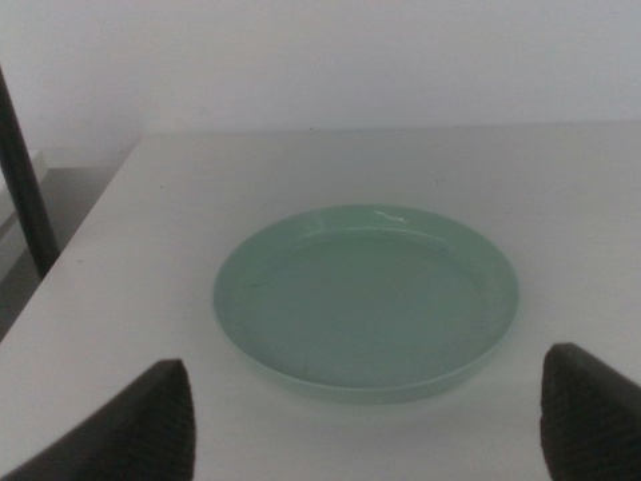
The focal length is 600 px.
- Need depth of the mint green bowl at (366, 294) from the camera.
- 389 mm
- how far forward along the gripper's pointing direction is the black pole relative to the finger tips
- 297 mm
